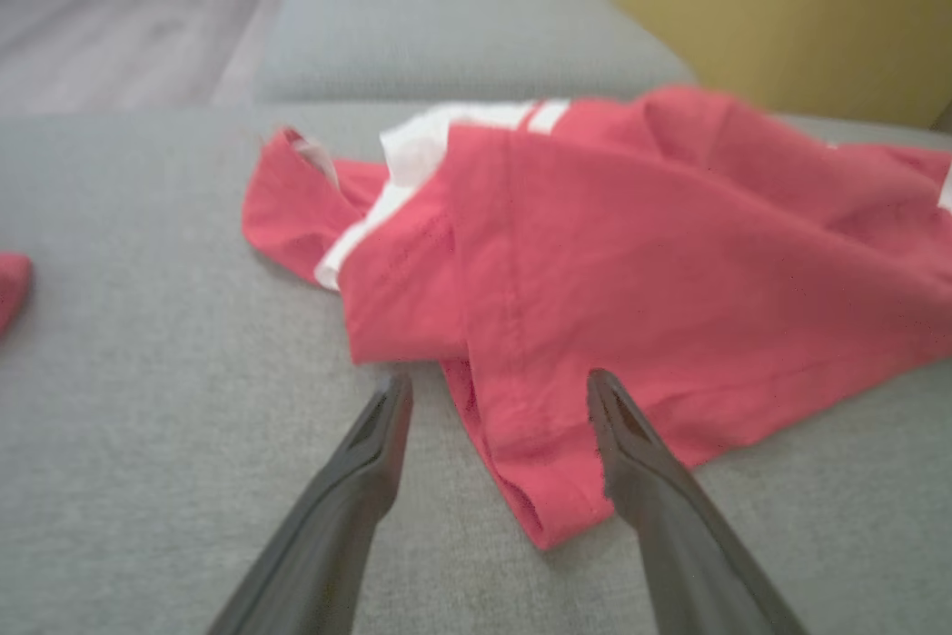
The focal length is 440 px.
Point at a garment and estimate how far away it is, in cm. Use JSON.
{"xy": [644, 273], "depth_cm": 13.4}
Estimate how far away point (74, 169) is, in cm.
23.4
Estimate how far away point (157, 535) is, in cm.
12.2
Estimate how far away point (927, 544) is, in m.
0.146
